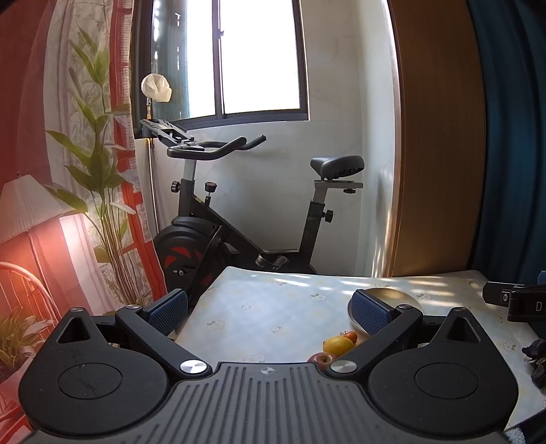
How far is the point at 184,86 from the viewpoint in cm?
131.4

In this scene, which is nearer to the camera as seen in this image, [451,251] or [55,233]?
[55,233]

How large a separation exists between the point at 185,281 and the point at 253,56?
1285 mm

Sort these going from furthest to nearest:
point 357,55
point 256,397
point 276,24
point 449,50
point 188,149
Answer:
point 276,24 > point 357,55 > point 188,149 > point 449,50 > point 256,397

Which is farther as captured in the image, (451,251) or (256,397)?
(451,251)

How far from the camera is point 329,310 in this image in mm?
606

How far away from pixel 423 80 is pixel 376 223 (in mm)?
597

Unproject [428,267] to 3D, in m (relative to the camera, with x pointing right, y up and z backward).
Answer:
(0.530, -0.120, -0.724)

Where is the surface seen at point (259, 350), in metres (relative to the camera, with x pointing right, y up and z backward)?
(-0.022, -0.251, -0.497)

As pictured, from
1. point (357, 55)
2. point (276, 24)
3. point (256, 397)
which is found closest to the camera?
point (256, 397)

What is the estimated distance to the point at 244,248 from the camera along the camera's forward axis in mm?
1151

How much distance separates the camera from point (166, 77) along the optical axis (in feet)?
4.25

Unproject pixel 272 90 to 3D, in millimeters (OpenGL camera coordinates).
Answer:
(18, 788, -1267)

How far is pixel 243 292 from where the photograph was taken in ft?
2.33

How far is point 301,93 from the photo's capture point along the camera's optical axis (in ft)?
4.04

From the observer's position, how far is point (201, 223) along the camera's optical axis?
1.13 metres

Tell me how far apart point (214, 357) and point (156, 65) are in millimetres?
1663

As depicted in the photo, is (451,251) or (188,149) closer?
(451,251)

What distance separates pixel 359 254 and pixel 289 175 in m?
0.57

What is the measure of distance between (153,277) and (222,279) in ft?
1.07

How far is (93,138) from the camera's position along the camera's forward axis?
0.57m

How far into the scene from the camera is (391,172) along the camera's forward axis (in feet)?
2.46

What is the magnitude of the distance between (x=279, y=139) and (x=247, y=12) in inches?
33.23
